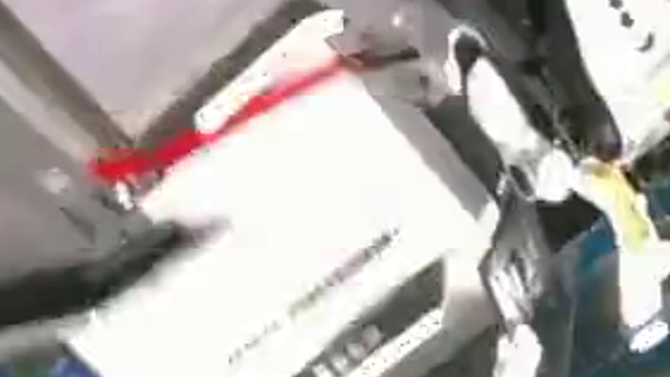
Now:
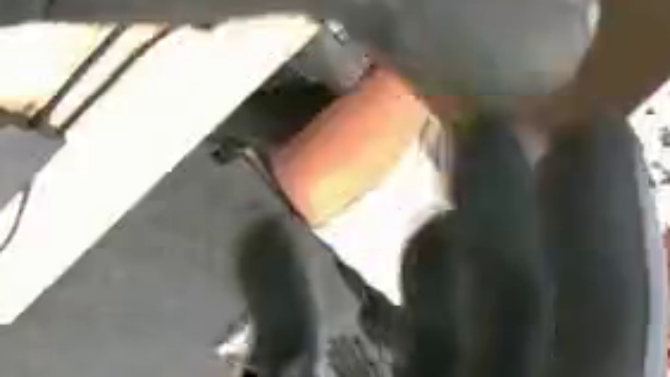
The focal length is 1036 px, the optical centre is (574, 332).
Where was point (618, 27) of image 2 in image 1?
out of view
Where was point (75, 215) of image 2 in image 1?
out of view
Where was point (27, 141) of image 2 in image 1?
out of view
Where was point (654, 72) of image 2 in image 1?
out of view
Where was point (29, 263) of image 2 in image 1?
out of view
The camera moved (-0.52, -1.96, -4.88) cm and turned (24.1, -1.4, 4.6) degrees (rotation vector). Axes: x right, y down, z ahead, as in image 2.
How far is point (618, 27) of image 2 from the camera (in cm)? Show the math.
Same point in image 1: out of view, so can't triangulate
Depth by eye: about 37.3 cm
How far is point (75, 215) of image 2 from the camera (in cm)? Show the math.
Same point in image 1: out of view, so can't triangulate
Depth by eye: about 69.6 cm
